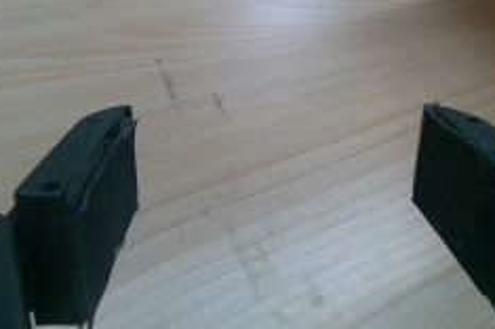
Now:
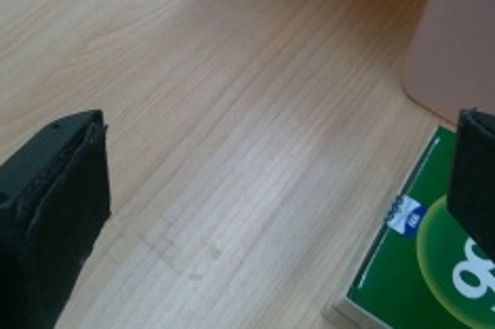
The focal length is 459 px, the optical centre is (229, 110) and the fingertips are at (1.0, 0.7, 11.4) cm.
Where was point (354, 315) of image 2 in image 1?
out of view
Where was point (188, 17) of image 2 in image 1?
[372, 30]
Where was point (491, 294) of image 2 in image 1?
out of view
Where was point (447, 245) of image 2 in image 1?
out of view
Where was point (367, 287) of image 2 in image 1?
out of view
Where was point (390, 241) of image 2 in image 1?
out of view
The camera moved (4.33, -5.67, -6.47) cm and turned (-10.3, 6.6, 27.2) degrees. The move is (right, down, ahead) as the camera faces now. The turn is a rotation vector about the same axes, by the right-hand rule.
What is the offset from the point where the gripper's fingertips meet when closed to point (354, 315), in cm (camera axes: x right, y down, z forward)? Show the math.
Same point in image 1: out of view, so can't triangulate
Depth ≈ 17.5 cm
Right of the camera = (x - centre x) * depth / focal length = (354 - 229) * 17.5 / 459 = 4.8 cm
Down from the camera = (y - centre y) * depth / focal length = (315 - 110) * 17.5 / 459 = 7.8 cm
Offset = (right, down, depth) - fingertips = (4.8, 7.8, 17.5) - (1.0, 0.7, 11.4) = (3.8, 7.1, 6.1) cm
If I closed now, would that point be between the fingertips? no
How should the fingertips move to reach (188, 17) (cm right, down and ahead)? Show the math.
Same point in image 1: (372, 30)
Lens distortion: small
With the camera's turn undone = (372, 30) rotated by (10.3, -6.6, -27.2) degrees = (251, -100)
Shift in y = -100 - 17 = -117 px
Pixels from centre = -100 - 110 = -210 px
Depth = (focal length * move down - pixels from centre * move ahead) / shift = (459 * (-5.67) - (-210) * (-6.47)) / (-117) = (-2602.53 - 1358.7) / (-117) = -3961.23 / (-117) = 33.9 cm
Right of the camera = (x - centre x) * depth / focal length = (188 - 229) * 33.9 / 459 = -3.0 cm
Down from the camera = (y - centre y) * depth / focal length = (17 - 110) * 33.9 / 459 = -6.9 cm
Offset = (right, down, depth) - fingertips = (-3.0, -6.9, 33.9) - (1.0, 0.7, 11.4) = (-4.0, -7.6, 22.5) cm
If I closed now, would that point be between the fingertips? no
